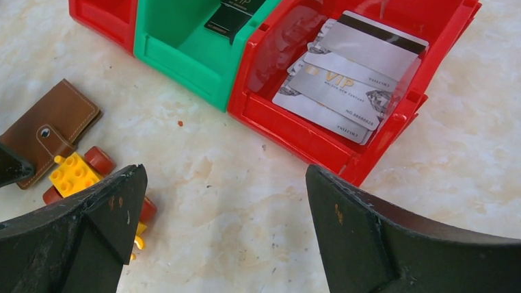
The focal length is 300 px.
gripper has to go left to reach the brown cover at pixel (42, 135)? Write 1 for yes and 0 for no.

1

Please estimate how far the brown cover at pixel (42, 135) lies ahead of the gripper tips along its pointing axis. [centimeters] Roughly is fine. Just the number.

10

